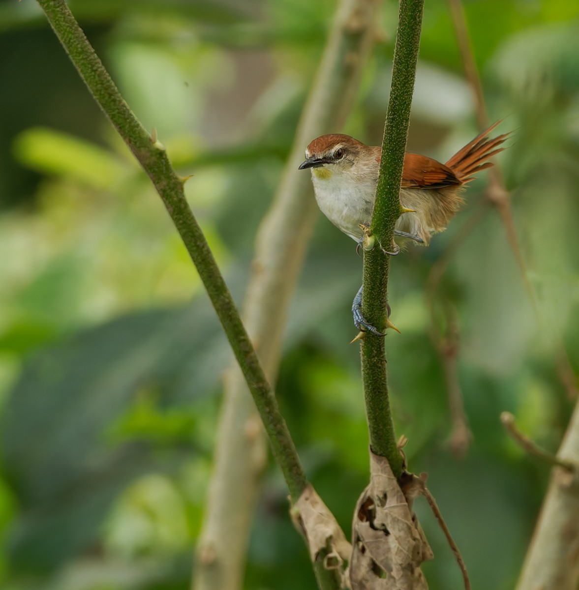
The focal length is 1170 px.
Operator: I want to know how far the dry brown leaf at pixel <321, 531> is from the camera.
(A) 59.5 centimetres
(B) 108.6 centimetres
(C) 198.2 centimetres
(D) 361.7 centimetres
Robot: A
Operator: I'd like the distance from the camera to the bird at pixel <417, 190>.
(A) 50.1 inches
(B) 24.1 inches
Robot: B
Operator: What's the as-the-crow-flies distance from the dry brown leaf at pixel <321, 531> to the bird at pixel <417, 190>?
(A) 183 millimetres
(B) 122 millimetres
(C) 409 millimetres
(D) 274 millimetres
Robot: A
